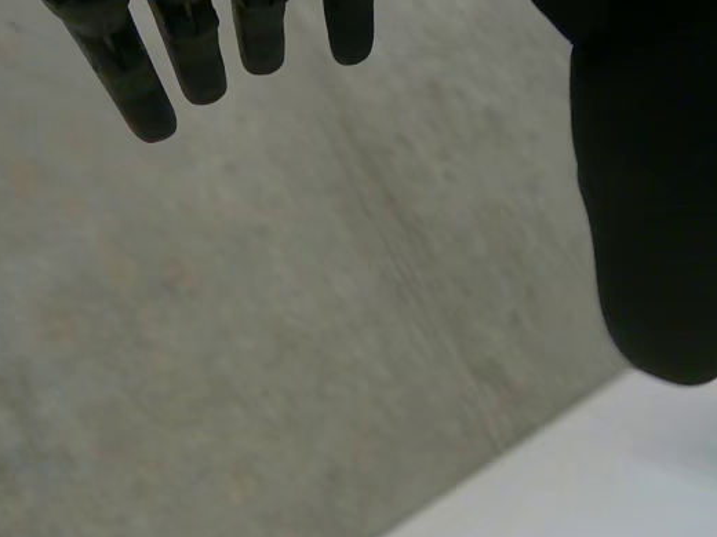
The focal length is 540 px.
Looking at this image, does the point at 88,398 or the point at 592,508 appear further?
the point at 88,398

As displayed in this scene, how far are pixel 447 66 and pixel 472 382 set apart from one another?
0.416 metres

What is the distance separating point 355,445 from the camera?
0.666 metres

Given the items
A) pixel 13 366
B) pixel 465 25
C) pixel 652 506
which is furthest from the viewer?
pixel 465 25

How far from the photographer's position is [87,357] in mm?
618

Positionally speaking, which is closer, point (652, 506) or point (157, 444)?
point (652, 506)

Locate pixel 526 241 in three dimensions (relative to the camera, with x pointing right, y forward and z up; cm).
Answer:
(22.5, 72.1, 3.6)

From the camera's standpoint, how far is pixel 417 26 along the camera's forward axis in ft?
2.321

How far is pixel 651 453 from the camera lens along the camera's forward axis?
546 millimetres

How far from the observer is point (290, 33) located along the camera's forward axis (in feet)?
2.225

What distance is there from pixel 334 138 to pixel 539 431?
465mm

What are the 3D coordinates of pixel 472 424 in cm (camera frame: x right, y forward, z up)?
(14.7, 69.5, -20.2)

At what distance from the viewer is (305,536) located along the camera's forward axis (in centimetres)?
65.1

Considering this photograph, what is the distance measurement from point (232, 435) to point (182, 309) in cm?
16.1

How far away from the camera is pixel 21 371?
0.606m

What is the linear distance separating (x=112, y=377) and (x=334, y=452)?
0.274 m

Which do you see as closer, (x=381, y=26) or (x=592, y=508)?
(x=592, y=508)

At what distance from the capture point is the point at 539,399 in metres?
0.713

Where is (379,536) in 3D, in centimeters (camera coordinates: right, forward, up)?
(2.6, 66.3, -33.1)

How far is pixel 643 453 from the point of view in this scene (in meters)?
0.552

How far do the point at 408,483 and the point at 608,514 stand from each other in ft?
0.824

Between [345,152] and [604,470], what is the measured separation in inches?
18.45

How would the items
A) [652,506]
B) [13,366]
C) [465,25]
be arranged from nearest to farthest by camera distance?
[652,506] → [13,366] → [465,25]
